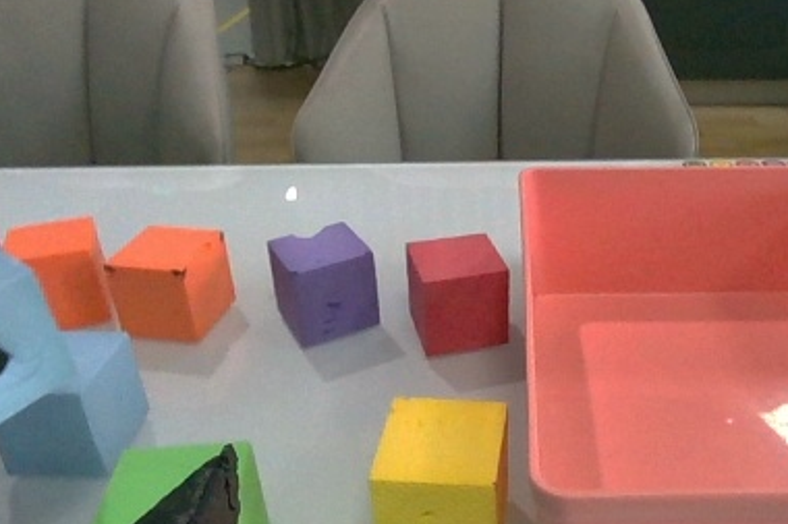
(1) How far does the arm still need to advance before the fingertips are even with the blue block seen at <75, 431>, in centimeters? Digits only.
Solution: 27.4
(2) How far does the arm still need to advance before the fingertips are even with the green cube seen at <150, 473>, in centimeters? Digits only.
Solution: 20.9
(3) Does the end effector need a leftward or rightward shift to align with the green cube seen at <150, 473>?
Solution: left
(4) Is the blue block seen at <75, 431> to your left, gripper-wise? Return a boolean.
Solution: true
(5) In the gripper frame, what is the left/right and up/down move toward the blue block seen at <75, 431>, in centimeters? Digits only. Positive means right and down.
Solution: -23.2, 22.9
